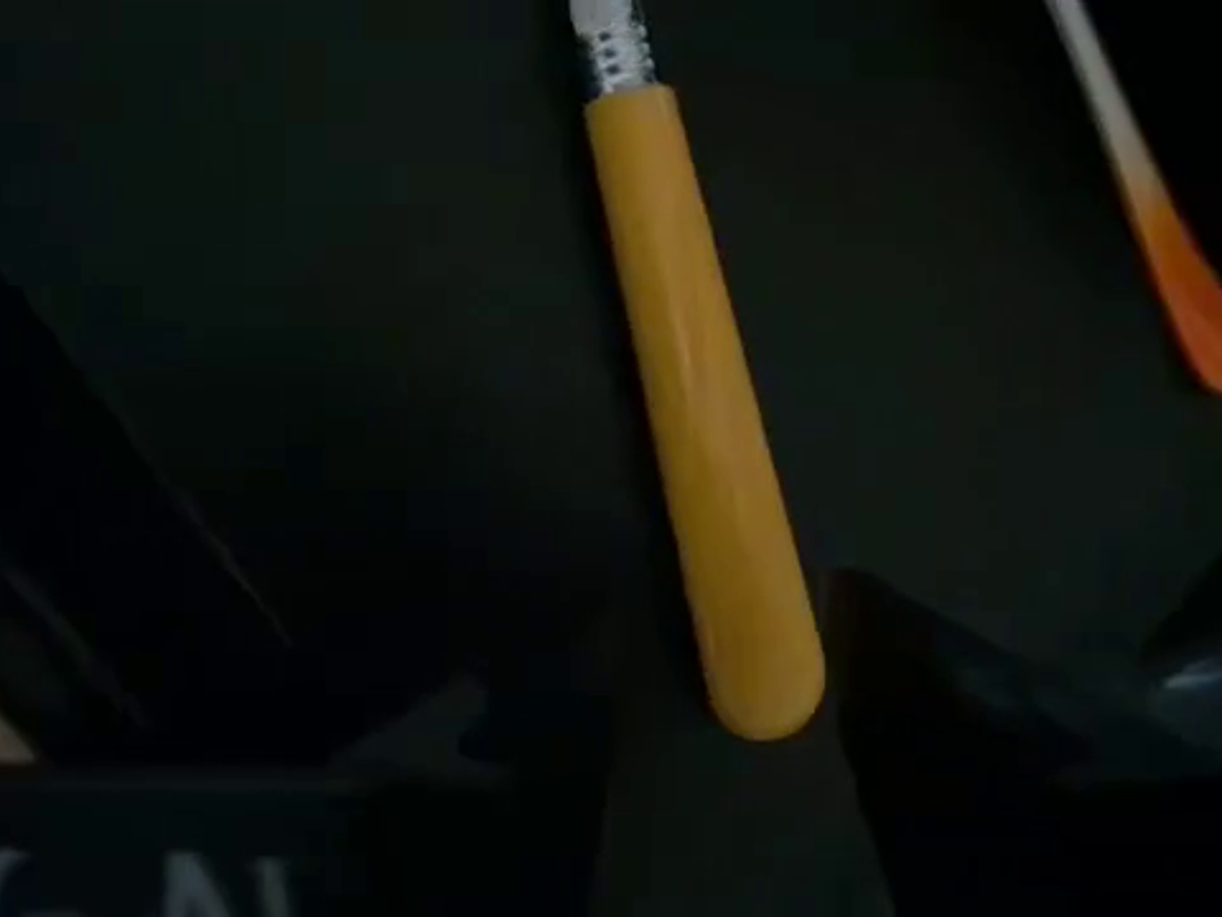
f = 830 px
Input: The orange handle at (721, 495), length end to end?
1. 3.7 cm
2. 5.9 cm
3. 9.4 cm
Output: 3. 9.4 cm
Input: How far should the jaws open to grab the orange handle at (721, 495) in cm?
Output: 1.5 cm
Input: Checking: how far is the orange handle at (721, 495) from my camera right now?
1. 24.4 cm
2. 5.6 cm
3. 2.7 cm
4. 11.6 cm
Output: 4. 11.6 cm
